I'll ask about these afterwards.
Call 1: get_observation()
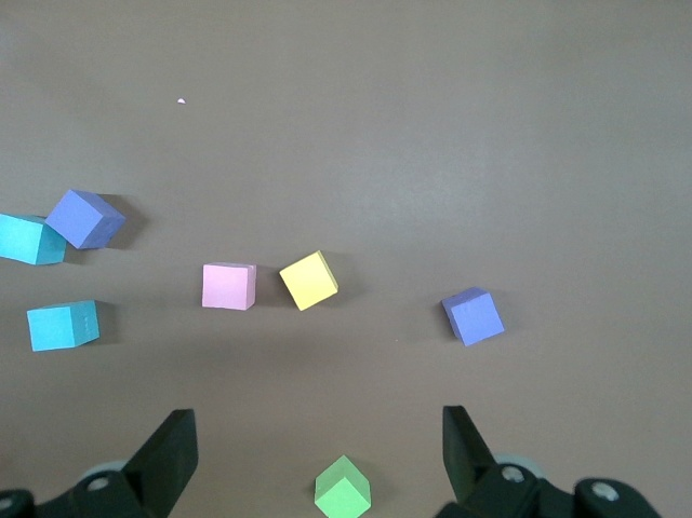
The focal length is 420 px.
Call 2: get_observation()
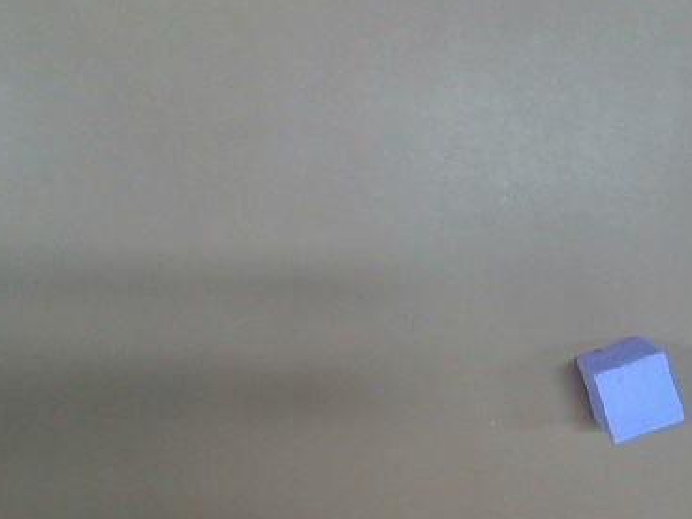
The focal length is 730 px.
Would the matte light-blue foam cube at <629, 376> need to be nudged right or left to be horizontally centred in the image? left
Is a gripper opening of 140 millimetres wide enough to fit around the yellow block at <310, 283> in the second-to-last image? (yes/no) yes
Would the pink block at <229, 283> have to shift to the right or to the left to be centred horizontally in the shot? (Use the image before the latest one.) right
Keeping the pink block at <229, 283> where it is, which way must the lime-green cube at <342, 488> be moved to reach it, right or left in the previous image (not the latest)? left
